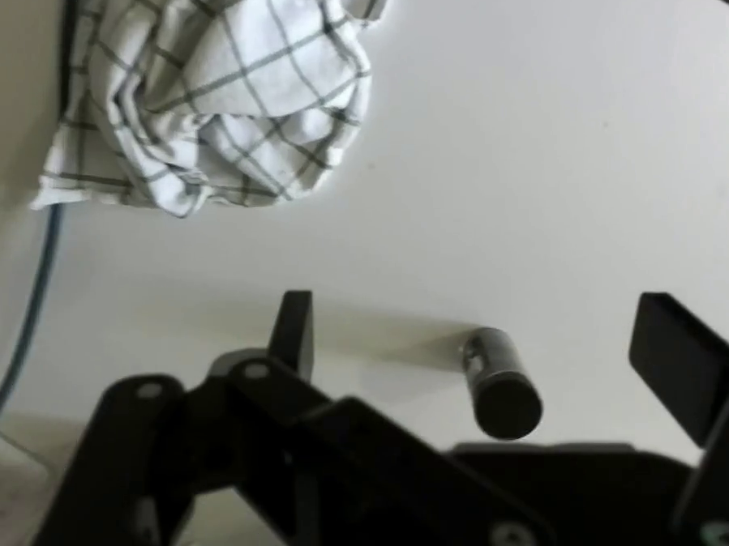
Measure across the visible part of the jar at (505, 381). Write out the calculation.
Real span ≈ 3.9 cm
Opposite edges: (469, 390), (527, 376)
Span in the image = √((527 - 469)² + (390 - 376)²) = 60 px
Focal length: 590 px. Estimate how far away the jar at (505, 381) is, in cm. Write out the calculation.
Depth = focal length · real span / span in the image = 590 · 3.9 / 60 = 38.4 cm
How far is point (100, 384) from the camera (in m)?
0.501
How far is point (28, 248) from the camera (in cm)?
47.2
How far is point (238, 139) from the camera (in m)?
0.422
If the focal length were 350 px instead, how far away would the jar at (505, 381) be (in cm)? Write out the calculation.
Depth = focal length · real span / span in the image = 350 · 3.9 / 60 = 22.8 cm
